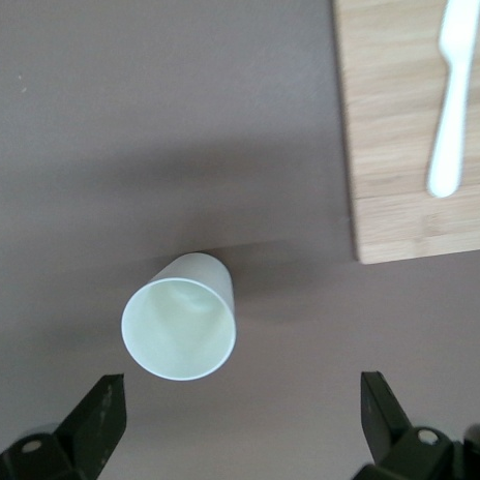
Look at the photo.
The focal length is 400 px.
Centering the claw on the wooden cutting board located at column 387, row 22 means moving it 9.5 centimeters right and 19.3 centimeters up.
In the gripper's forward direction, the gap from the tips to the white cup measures 15.4 centimeters.
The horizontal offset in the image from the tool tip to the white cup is 6.0 centimeters left.
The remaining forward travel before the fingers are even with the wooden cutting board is 13.6 centimeters.
